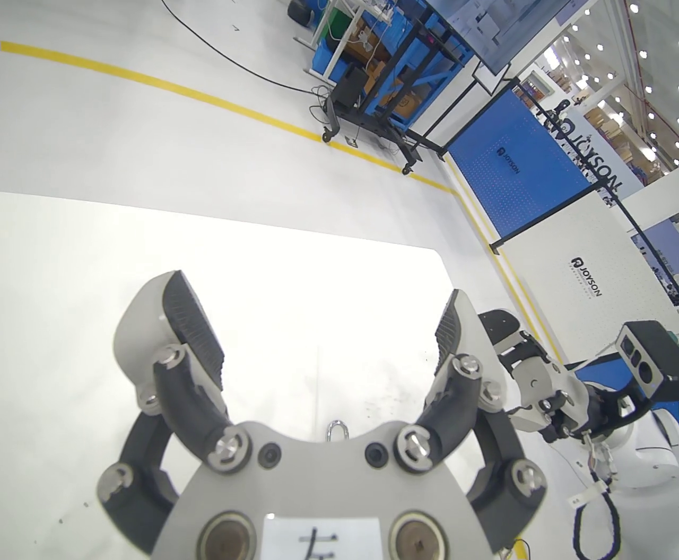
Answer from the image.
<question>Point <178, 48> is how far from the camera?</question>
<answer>1643 mm</answer>
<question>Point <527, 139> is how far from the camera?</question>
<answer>2563 mm</answer>
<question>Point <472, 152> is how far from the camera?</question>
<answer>3047 mm</answer>
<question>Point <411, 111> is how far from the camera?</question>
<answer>2819 mm</answer>
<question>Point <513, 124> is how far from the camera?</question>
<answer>2645 mm</answer>
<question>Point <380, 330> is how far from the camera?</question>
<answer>501 mm</answer>
